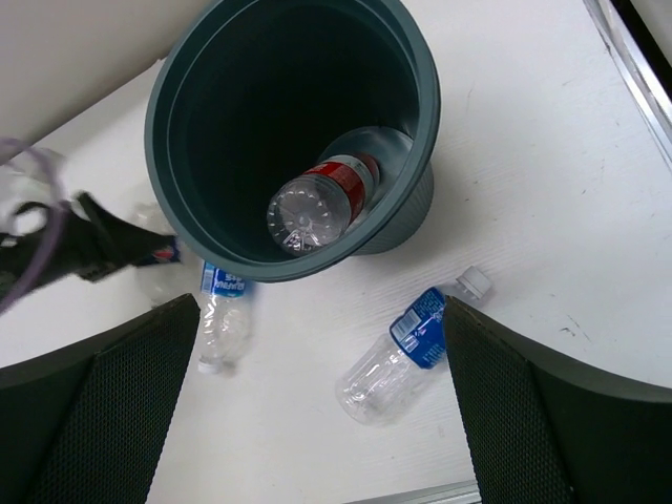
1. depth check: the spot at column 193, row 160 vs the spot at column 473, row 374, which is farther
the spot at column 193, row 160
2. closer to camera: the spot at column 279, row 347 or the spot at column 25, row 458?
The spot at column 25, row 458 is closer to the camera.
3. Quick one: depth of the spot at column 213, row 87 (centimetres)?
Estimated at 36.2 centimetres.
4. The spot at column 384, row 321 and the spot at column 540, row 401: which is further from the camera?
The more distant is the spot at column 384, row 321.
